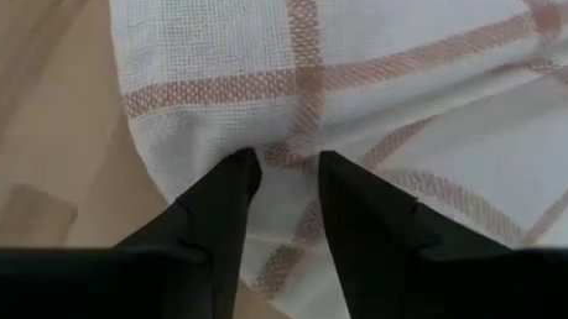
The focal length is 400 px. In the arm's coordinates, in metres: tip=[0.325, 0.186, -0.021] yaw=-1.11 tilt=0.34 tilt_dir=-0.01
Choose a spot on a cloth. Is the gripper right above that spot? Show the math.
Cloth: at (387, 20)
Where the gripper would land: (285, 173)
Offset right in the image ~ 0.029 m
Offset up in the image ~ 0.043 m
Image right, in the arm's axes = (cos(yaw), sin(yaw)) = (cos(-1.11), sin(-1.11)) = (0.445, -0.896)
Image up, in the arm's axes = (-sin(yaw), cos(yaw)) = (0.896, 0.445)
Move = offset right * image right + offset up * image up = 0.029 * (0.445, -0.896) + 0.043 * (0.896, 0.445) = (0.051, -0.007) m
New position = tip + move = (0.325, 0.186) + (0.051, -0.007) = (0.376, 0.179) m
Length of the move = sqrt(0.051**2 + (-0.007)**2) = 0.051 m
Lined up (within 0.02 m)? 0.051 >= 0.02, so no
